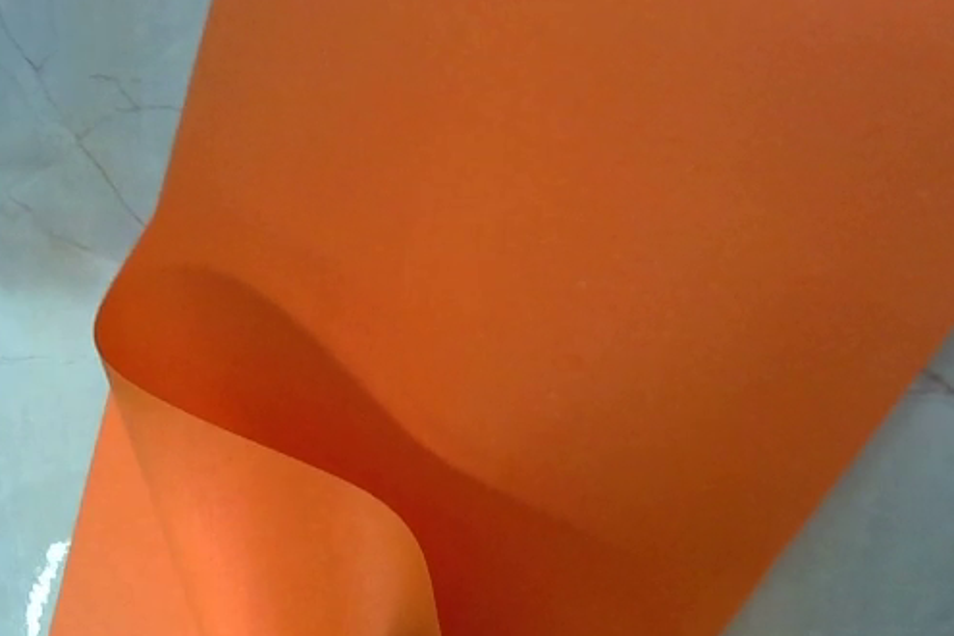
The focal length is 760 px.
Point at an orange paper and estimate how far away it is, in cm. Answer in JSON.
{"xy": [542, 268], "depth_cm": 8.5}
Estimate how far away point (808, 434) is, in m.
0.074
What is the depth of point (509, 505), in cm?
9.2
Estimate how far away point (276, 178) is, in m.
0.102
